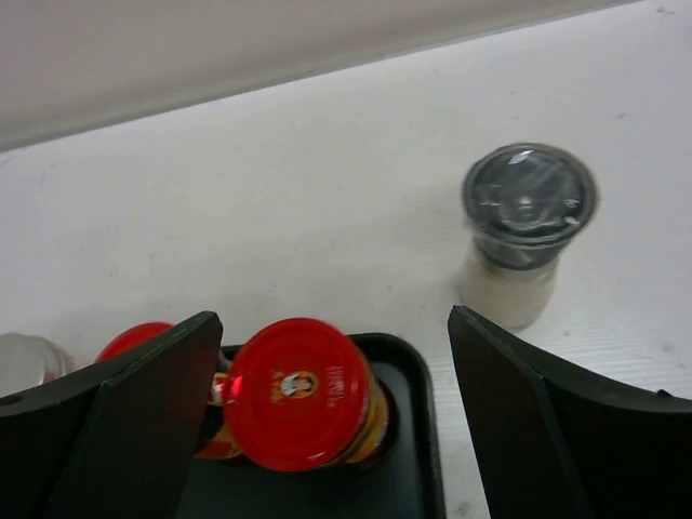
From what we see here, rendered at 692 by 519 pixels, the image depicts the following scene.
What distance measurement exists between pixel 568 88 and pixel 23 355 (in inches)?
18.15

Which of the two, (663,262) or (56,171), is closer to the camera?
(663,262)

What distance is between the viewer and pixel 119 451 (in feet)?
0.278

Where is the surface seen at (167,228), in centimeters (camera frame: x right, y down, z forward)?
(-18.1, -3.5, 42.4)

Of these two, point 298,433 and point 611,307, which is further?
point 611,307

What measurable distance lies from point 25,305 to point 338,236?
0.326m

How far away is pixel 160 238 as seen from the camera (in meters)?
0.420

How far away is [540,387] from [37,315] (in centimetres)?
47.8

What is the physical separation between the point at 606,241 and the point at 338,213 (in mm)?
217

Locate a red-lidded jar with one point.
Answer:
(300, 391)

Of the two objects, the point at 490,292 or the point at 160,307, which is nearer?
the point at 490,292

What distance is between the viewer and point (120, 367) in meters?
0.093

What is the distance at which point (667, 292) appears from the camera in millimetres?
296

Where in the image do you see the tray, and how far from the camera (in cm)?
(422,454), 28.2 cm

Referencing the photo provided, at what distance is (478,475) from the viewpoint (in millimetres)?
272

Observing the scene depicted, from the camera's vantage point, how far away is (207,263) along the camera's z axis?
39.5 centimetres

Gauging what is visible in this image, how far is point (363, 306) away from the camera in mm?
341

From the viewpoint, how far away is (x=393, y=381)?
1.016 ft

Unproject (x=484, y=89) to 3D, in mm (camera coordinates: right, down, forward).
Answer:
(135, -171, 415)
